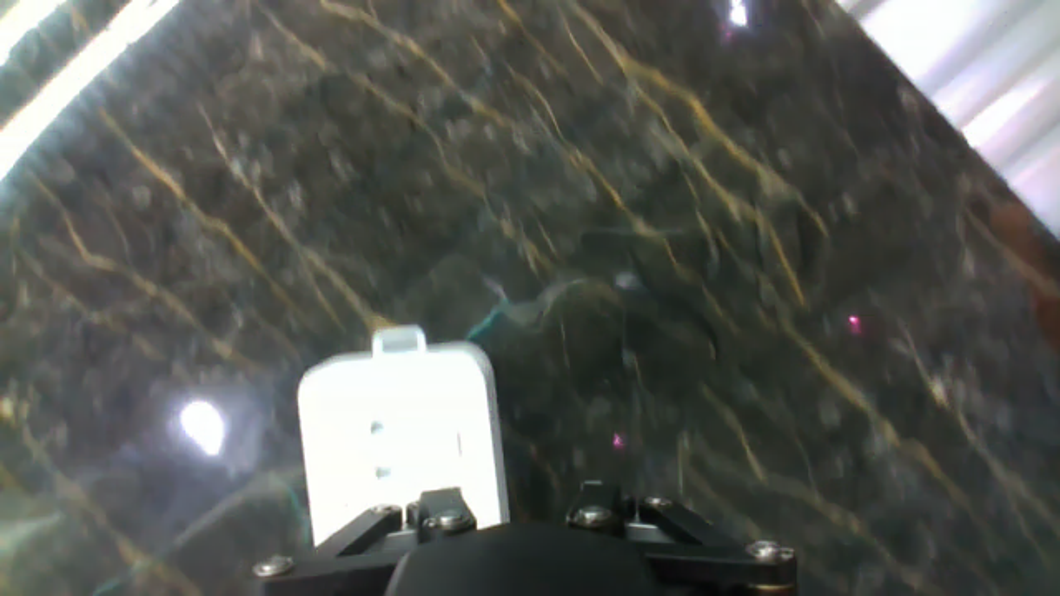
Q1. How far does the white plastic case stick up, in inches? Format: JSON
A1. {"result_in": 1}

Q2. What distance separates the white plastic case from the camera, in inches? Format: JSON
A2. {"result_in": 11}

